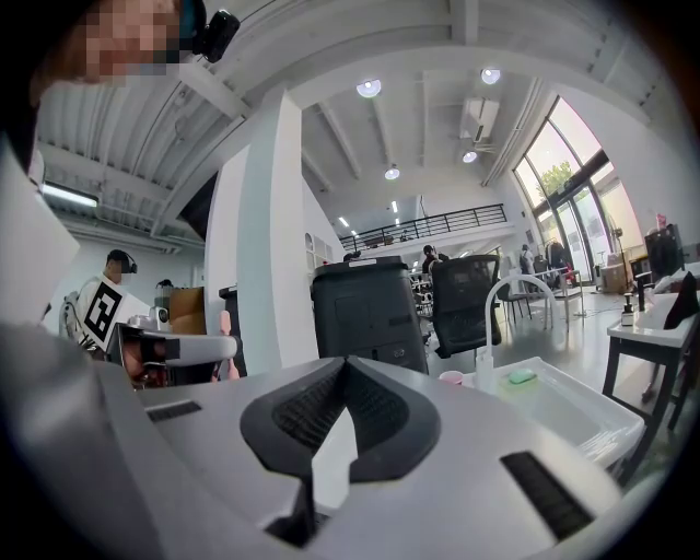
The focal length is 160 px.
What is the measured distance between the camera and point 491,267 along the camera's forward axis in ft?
2.79

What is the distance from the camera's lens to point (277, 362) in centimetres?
50.5

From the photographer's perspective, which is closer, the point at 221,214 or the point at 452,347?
the point at 452,347

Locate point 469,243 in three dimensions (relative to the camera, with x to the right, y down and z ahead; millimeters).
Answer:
(4341, -1223, 5197)

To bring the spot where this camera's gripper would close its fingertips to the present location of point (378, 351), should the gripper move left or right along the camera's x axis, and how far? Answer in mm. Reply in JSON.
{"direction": "right", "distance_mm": 145}

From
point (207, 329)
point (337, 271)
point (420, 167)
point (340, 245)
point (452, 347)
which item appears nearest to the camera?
point (337, 271)

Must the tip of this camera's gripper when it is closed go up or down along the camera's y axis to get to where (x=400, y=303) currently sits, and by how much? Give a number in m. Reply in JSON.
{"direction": "down", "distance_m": 0.080}

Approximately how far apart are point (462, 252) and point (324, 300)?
21.383 feet

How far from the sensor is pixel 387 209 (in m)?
6.50

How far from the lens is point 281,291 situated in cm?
57.3

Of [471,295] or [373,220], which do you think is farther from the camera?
[373,220]

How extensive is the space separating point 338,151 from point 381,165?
178.2 centimetres

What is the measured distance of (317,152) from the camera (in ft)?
15.68

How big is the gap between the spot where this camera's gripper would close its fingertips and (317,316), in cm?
74.8

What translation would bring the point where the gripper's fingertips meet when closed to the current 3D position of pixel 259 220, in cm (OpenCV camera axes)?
(-35.5, -27.9, 48.8)

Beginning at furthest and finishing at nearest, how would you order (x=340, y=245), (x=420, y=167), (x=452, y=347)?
(x=420, y=167) → (x=340, y=245) → (x=452, y=347)

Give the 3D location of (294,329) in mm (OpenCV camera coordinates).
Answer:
(-212, 202, 598)

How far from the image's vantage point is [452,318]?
3.175 ft

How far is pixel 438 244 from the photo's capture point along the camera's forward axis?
5.49m

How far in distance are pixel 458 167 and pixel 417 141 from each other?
6.788 ft

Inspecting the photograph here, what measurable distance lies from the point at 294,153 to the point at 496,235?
6.70 meters

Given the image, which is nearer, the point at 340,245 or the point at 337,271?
the point at 337,271

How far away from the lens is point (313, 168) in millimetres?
5211

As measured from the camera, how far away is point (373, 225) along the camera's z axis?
6.89m

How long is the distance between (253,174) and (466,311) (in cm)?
146.2

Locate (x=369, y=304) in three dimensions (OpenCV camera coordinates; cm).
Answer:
(9.1, 13.4, 78.9)

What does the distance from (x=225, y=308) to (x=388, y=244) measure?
19.218 feet
